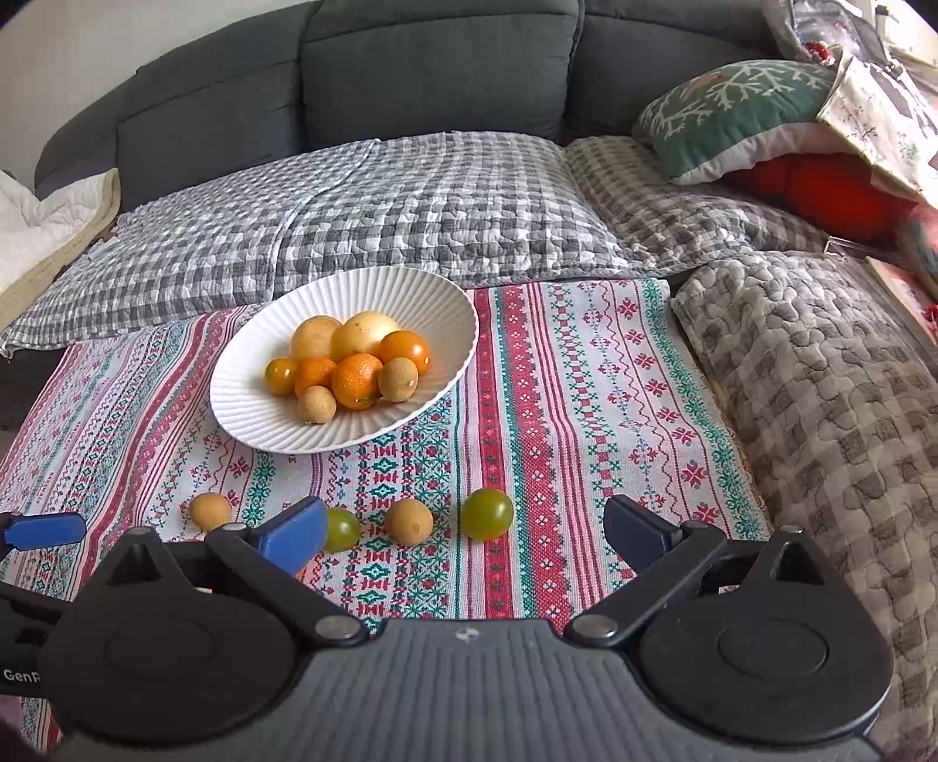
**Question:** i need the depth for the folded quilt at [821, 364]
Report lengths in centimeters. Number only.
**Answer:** 22

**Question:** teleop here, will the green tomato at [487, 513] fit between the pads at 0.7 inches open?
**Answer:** no

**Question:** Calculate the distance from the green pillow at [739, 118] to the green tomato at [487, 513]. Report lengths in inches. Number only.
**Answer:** 19

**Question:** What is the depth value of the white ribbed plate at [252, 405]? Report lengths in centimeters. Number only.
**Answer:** 30

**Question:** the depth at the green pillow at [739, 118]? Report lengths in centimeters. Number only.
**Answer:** 33

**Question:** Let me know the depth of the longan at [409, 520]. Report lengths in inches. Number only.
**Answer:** 9

